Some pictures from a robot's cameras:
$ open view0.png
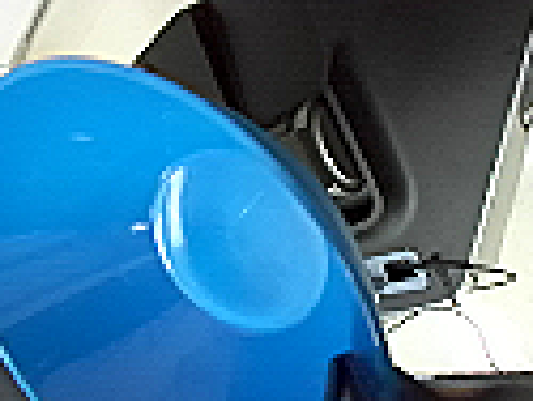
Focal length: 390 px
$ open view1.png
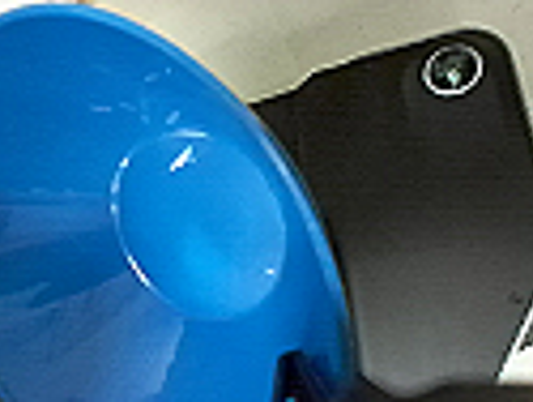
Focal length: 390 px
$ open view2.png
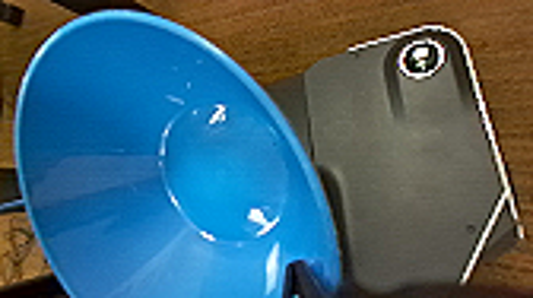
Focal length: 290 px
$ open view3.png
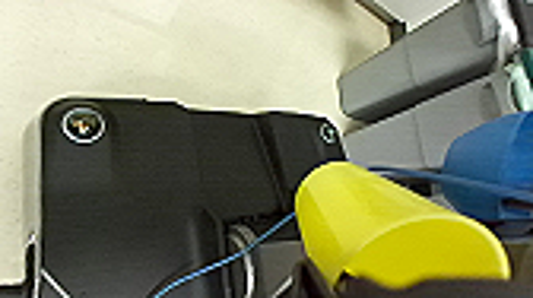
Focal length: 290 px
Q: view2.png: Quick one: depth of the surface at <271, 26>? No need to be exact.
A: 722 millimetres
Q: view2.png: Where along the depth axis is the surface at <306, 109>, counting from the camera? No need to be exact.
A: 519 millimetres
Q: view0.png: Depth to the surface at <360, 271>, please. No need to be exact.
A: 96 millimetres
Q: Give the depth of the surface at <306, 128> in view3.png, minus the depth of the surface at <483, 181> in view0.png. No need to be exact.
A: 327 millimetres
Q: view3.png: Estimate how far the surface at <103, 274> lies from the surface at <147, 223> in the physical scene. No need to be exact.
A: 83 millimetres
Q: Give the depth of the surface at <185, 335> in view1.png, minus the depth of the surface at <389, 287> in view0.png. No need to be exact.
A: -282 millimetres
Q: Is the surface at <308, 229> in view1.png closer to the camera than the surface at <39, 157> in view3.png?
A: yep
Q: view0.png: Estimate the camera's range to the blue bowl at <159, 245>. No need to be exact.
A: 206 millimetres
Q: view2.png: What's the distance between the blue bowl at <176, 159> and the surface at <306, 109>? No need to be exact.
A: 366 millimetres
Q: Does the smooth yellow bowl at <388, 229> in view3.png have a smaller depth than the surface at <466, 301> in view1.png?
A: yep
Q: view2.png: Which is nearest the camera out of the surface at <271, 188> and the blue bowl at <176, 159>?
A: the surface at <271, 188>
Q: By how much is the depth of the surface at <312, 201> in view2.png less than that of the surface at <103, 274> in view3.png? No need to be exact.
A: 275 millimetres
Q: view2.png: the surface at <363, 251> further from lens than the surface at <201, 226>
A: yep
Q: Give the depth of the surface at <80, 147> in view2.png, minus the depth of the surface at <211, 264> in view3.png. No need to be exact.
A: -250 millimetres
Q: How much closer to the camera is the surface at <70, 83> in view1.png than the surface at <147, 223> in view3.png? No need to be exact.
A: 273 millimetres
